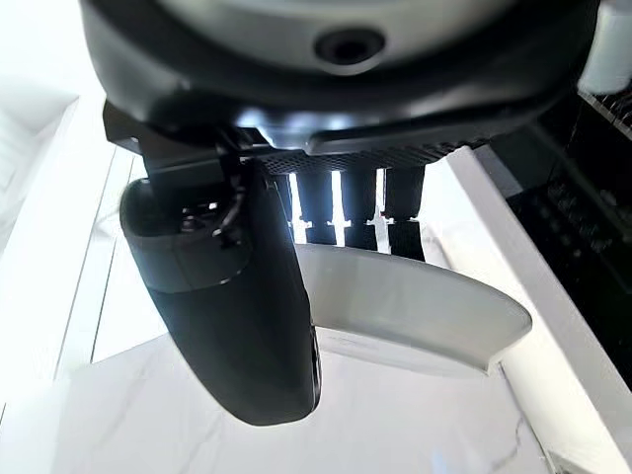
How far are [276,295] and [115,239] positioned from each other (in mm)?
1759

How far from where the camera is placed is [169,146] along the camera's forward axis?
0.169ft

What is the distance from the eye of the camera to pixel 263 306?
61mm

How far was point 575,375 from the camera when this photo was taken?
29.9 cm

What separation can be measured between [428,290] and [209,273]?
0.269ft

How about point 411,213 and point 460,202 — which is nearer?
point 411,213

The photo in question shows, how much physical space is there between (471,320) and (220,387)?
9.7 centimetres

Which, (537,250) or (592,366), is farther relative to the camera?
(537,250)

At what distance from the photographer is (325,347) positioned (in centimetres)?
13.7

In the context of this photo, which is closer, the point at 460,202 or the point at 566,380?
the point at 566,380

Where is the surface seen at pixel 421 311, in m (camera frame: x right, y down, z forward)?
(0.038, 0.023, 0.107)

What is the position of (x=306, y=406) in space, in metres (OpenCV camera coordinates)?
(-0.003, 0.042, 0.079)

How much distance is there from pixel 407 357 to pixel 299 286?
6.7 cm

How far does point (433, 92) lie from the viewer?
4.5 cm

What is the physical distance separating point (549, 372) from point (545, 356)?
0.027 m

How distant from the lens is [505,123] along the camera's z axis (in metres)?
0.050

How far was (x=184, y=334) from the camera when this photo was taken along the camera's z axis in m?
0.062

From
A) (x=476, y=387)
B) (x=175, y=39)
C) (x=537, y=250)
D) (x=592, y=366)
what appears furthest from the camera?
(x=476, y=387)

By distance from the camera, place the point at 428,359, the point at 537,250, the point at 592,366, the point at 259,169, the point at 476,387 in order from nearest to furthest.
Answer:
the point at 259,169
the point at 428,359
the point at 592,366
the point at 537,250
the point at 476,387

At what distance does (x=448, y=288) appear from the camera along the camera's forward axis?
0.112 metres

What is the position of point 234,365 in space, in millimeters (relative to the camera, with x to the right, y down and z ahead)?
(-18, 27, 67)

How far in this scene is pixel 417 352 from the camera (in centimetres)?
11.0
